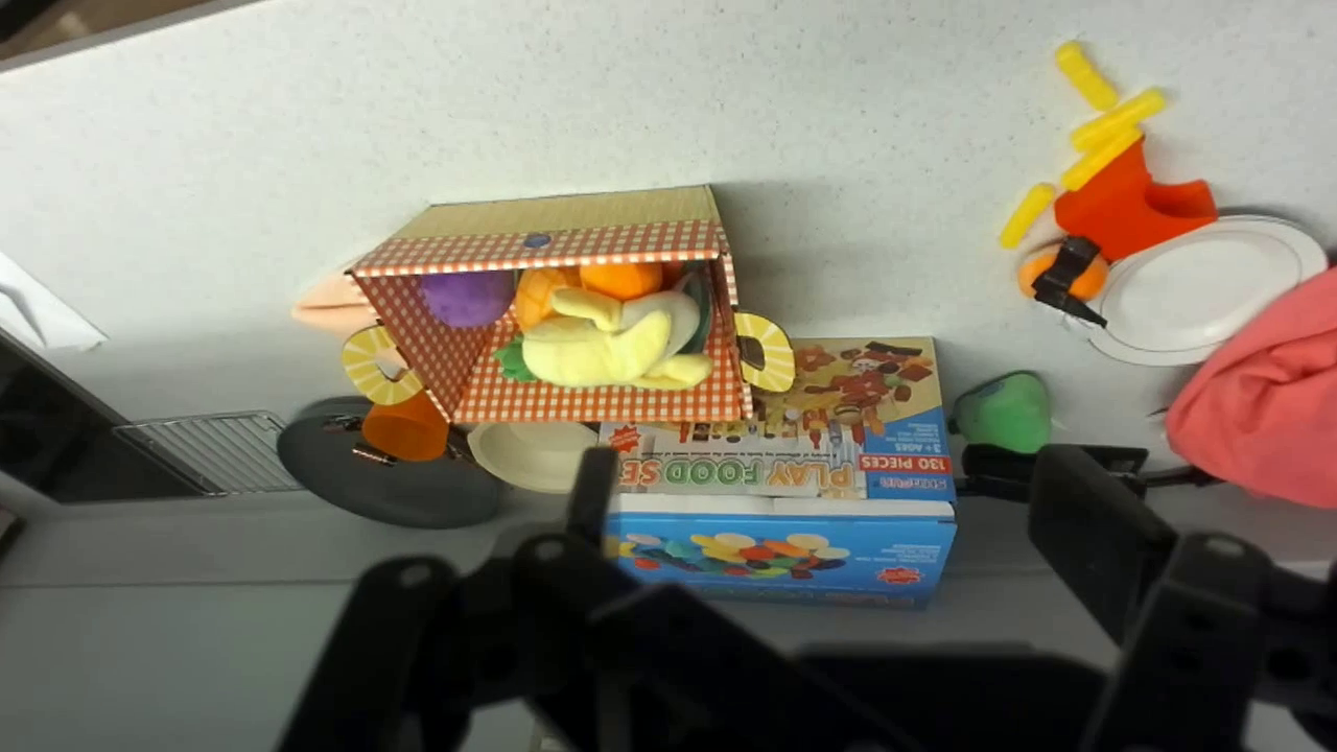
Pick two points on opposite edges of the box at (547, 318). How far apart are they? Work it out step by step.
True span: about 18.1 cm
Edges: (539, 199), (555, 419)
Apparent span = sqrt((555 - 539)^2 + (419 - 199)^2) = 221 px
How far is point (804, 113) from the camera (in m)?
0.504
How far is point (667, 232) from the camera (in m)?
0.497
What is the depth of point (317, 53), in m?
0.504
